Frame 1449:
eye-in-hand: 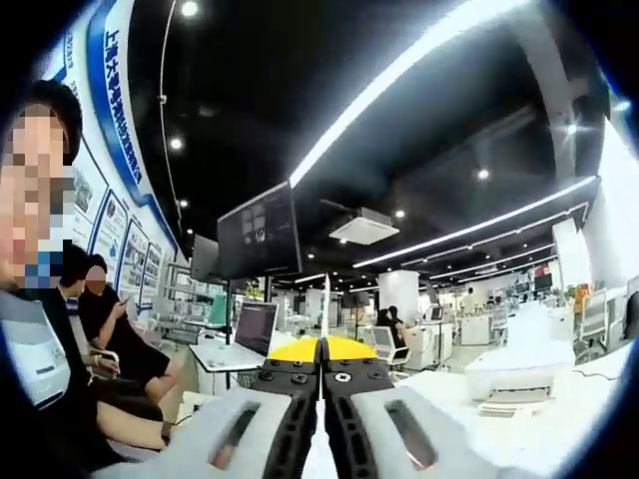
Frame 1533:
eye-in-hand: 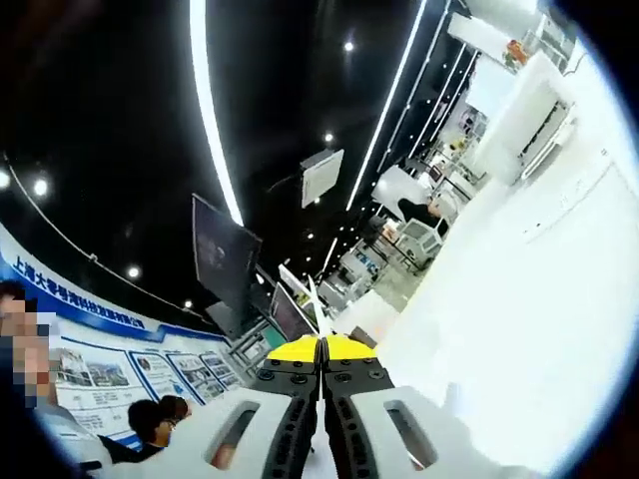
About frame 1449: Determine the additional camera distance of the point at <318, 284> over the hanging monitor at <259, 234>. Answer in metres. About 3.72 meters.
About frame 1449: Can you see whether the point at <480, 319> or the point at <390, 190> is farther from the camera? The point at <480, 319>.
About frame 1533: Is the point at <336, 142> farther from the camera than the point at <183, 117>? Yep.
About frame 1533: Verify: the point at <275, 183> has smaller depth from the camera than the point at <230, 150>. Nope.
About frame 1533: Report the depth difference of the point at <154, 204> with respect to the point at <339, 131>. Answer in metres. About -1.50 meters.
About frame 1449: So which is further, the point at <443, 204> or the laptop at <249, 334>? The point at <443, 204>.
